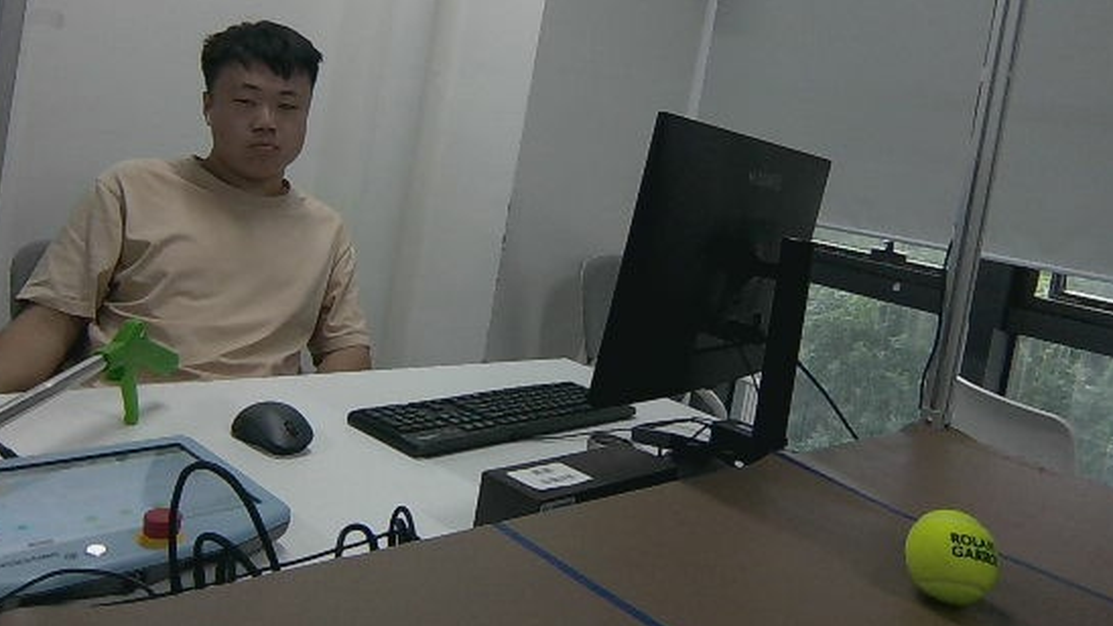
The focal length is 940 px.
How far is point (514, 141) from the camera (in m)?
2.376
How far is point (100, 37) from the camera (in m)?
2.228
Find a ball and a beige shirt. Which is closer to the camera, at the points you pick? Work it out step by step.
Ball: pixel (949, 549), depth ~ 69.9 cm
Beige shirt: pixel (236, 279), depth ~ 160.2 cm
Comparison: 69.9 < 160.2
Closer to the camera: ball
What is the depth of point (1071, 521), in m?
0.968
